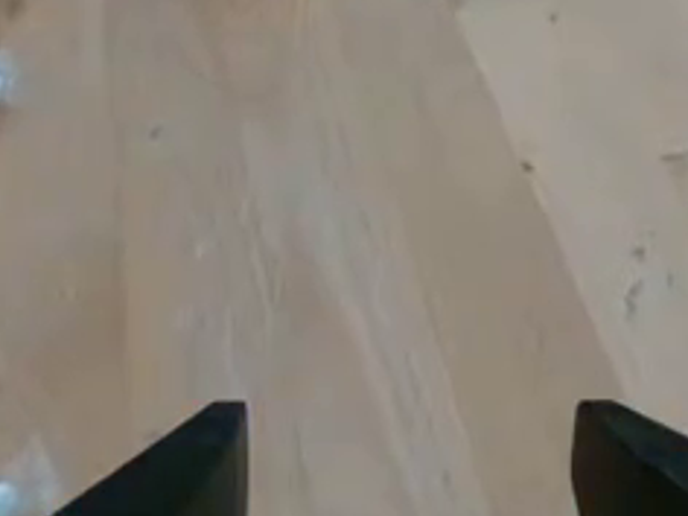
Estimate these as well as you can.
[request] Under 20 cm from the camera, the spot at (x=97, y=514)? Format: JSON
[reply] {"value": true}
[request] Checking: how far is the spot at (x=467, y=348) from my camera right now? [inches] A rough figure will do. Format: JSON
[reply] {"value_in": 11}
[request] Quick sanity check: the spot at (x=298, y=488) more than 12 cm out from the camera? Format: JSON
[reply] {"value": true}
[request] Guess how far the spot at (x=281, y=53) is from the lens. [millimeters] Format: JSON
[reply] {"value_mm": 375}
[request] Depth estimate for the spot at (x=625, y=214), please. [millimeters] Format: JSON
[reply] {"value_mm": 311}
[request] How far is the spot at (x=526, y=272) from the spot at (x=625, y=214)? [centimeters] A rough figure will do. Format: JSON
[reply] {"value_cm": 4}
